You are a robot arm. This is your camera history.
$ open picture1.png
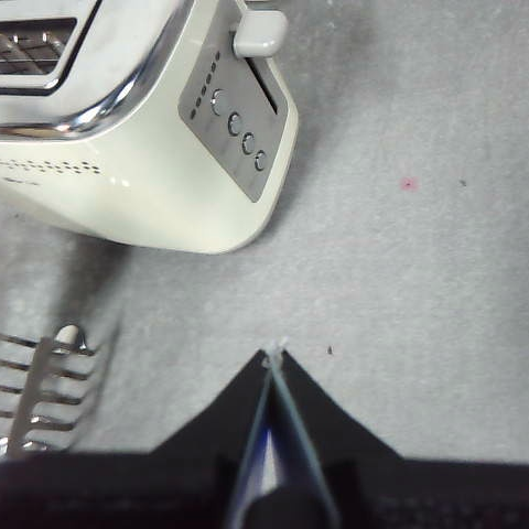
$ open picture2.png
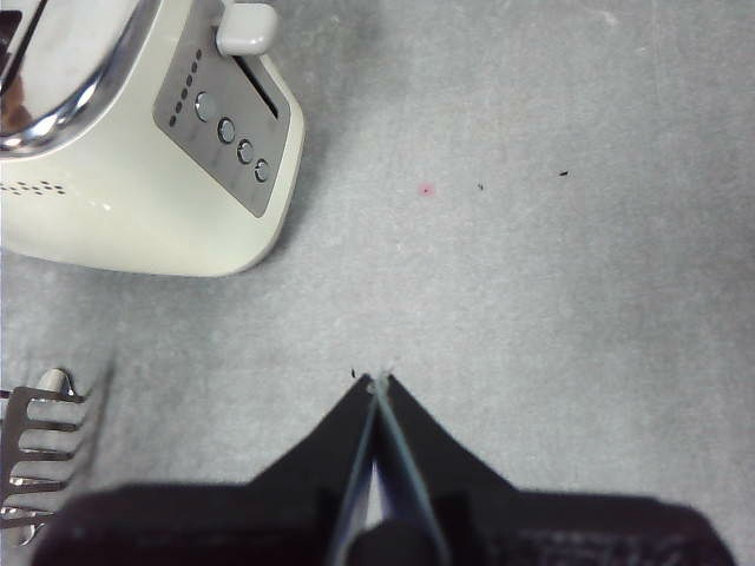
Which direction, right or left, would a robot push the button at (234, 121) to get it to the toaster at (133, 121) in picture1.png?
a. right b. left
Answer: b. left
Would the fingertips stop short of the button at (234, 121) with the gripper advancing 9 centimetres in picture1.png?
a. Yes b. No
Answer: a. Yes
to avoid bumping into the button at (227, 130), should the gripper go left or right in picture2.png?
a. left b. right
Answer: b. right
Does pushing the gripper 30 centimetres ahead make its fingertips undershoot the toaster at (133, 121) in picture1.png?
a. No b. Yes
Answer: a. No
